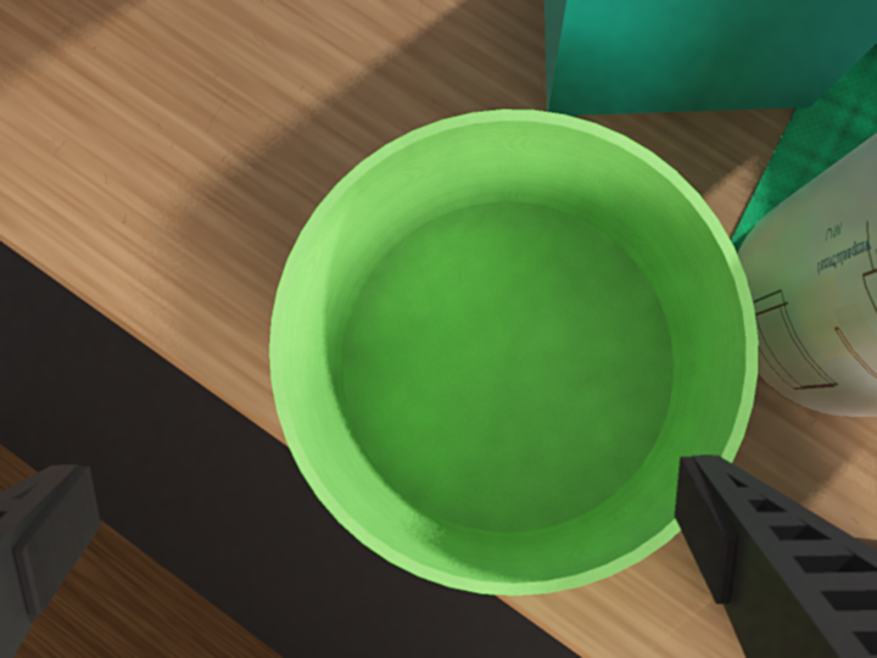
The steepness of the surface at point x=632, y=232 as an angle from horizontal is 90°.
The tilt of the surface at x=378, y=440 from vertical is 90°.
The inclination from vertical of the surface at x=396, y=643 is 90°.
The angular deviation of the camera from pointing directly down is 7°.
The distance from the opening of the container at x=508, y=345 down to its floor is 6.9 cm.
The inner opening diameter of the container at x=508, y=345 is 9.8 cm.
